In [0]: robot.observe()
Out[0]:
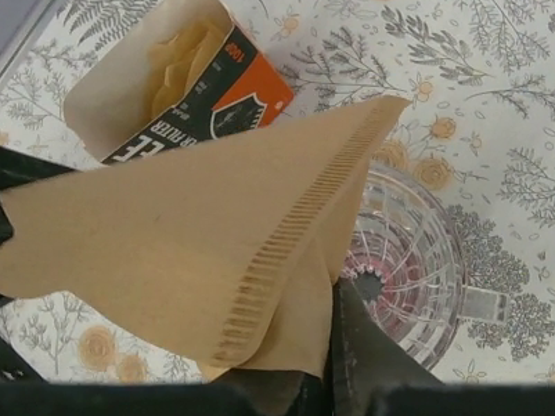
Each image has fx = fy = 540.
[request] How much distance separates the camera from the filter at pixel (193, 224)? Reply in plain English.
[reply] The filter at pixel (193, 224) sits 10.8 centimetres from the camera.
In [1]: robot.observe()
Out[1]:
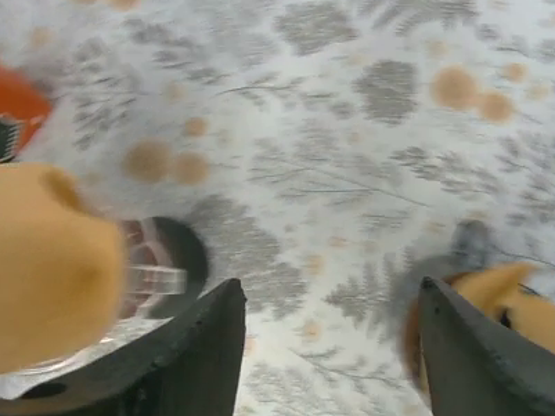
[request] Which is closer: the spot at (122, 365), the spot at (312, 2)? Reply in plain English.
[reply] In this photo, of the spot at (122, 365) and the spot at (312, 2), the one closer to the camera is the spot at (122, 365).
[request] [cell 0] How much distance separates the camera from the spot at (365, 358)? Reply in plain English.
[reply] The distance from the camera to the spot at (365, 358) is 8.7 centimetres.
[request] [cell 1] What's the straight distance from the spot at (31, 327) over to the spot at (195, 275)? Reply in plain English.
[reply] Going straight from the spot at (31, 327) to the spot at (195, 275) covers 20.1 centimetres.
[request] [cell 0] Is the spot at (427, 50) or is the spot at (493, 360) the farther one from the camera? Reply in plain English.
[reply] Comparing the spot at (493, 360) and the spot at (427, 50), the more distant object is the spot at (427, 50).
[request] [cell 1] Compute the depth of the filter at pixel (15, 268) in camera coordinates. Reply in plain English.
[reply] From where the picture was taken, the filter at pixel (15, 268) is about 27.7 centimetres away.
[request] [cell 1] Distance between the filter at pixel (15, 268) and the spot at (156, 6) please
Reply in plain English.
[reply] Going straight from the filter at pixel (15, 268) to the spot at (156, 6) covers 33.0 centimetres.
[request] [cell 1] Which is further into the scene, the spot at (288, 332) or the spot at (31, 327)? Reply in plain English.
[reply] Between the spot at (288, 332) and the spot at (31, 327), the greater distance from the camera belongs to the spot at (288, 332).
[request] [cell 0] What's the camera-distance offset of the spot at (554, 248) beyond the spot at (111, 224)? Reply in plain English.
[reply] Relative to the camera, the spot at (554, 248) is deeper than the spot at (111, 224) by 27.7 centimetres.
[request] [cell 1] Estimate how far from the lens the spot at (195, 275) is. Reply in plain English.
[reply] Along the camera's viewing axis, the spot at (195, 275) is 47.0 centimetres out.
